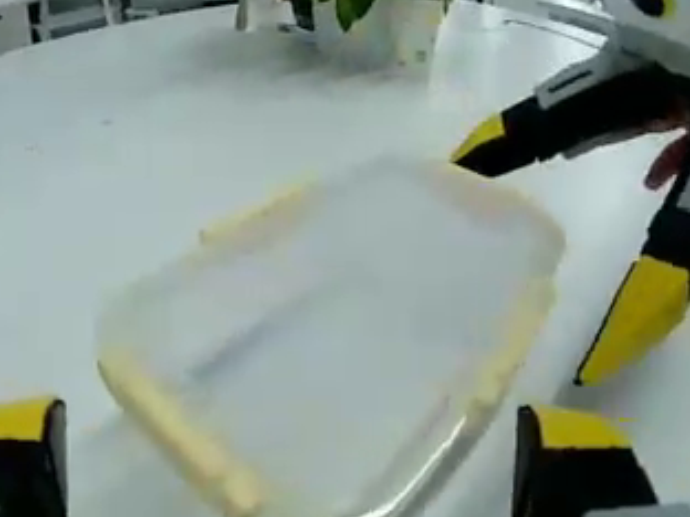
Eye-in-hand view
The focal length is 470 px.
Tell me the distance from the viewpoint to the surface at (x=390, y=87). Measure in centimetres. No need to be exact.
That's 56cm.
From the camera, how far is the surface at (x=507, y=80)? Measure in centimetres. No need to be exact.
Its depth is about 64cm.
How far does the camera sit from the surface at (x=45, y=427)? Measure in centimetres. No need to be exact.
Close to 8cm.
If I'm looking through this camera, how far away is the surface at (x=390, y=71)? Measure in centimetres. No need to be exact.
The camera is 61cm from the surface at (x=390, y=71).
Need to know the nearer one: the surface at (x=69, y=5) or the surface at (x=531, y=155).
The surface at (x=531, y=155).
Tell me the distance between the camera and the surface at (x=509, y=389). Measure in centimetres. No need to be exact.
That's 21cm.
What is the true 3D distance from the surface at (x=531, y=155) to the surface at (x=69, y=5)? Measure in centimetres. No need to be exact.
Looks like 301cm.
